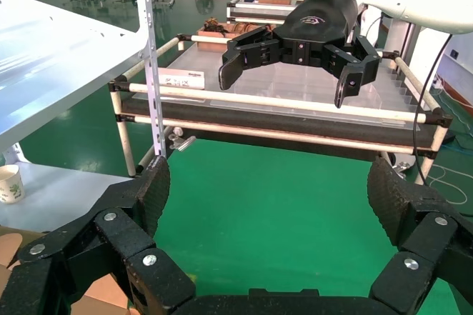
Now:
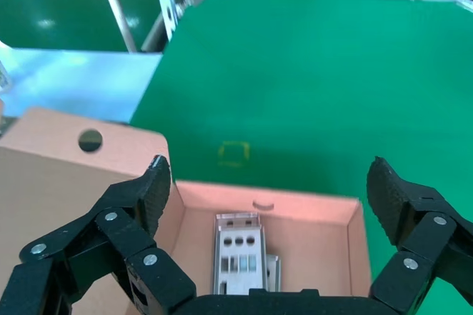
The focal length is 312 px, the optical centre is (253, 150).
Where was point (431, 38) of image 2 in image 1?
[353, 195]
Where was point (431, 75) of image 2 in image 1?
[346, 228]
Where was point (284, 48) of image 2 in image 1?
[239, 195]
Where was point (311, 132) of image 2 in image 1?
[244, 271]
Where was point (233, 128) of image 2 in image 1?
[186, 262]
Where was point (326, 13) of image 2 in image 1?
[277, 167]
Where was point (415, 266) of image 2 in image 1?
on the gripper
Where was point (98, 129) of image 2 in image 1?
hidden
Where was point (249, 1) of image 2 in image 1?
[222, 150]
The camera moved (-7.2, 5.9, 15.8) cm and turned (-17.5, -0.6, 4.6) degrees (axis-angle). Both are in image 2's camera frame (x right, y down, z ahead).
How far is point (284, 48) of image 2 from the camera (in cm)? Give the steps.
Match in image 1: (239, 195)
Lens distortion: small
With the camera's turn undone = (239, 195) rotated by (17.5, 0.6, -4.6) degrees = (242, 100)
Shift in y = 100 - 48 = 52 px
Pixels from centre = 100 - 150 = -50 px
Depth = (focal length * move down - pixels from centre * move ahead) / shift = (312 * 5.9 - (-50) * 15.8) / 52 = (1840.8 - (-790)) / 52 = 2630.8 / 52 = 50.6 cm
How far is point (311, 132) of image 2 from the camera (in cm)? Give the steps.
Match in image 1: (244, 271)
Lens distortion: small
With the camera's turn undone = (244, 271) rotated by (17.5, 0.6, -4.6) degrees = (253, 170)
Shift in x = 253 - 311 = -58 px
Pixels from centre = 253 - 253 = 0 px
Depth = (focal length * move right - pixels from centre * move ahead) / shift = (312 * (-7.2) - 0 * 15.8) / (-58) = (-2246.4 - 0) / (-58) = -2246.4 / (-58) = 38.7 cm
